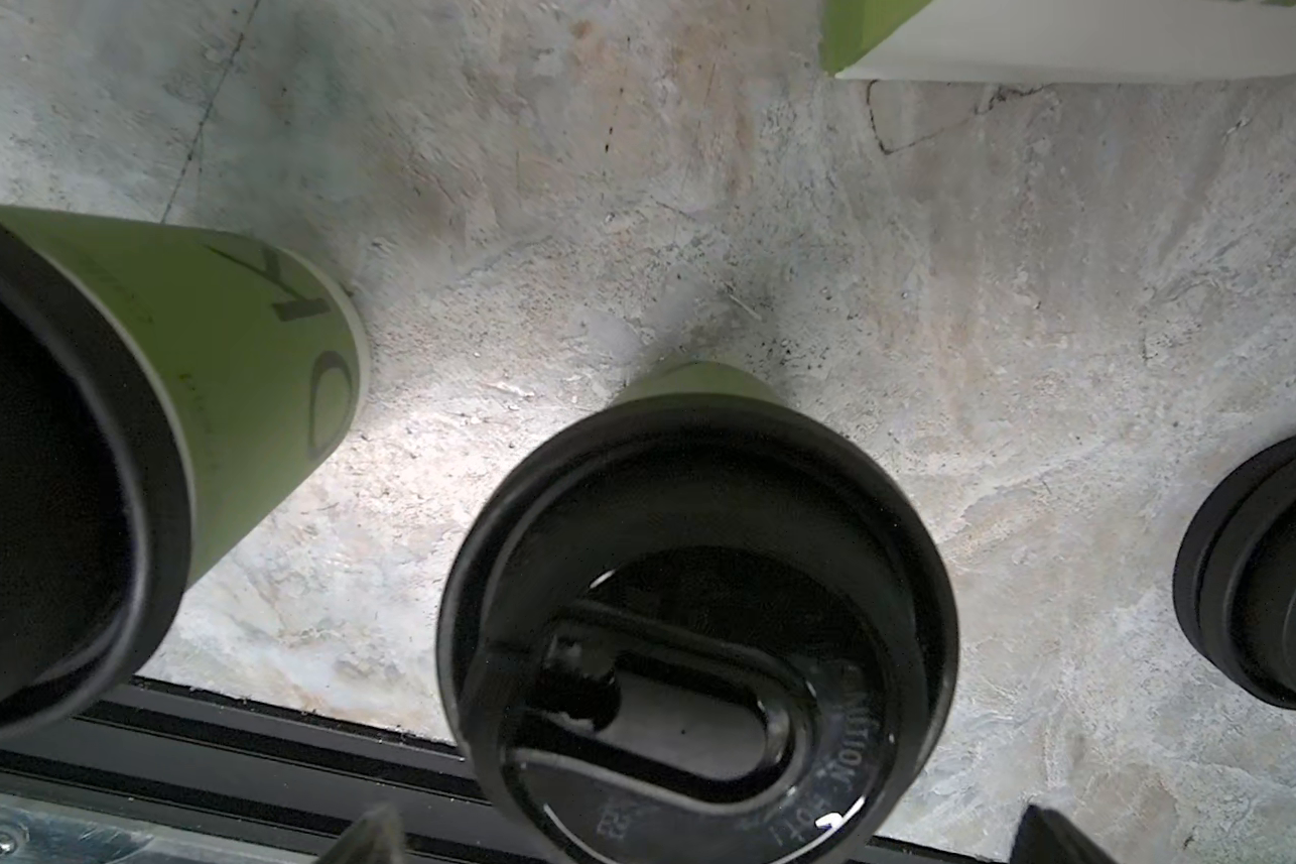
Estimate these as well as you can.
estimated width of the black lid at (695, 625):
78 mm
the black lid at (695, 625) camera depth:
99 mm
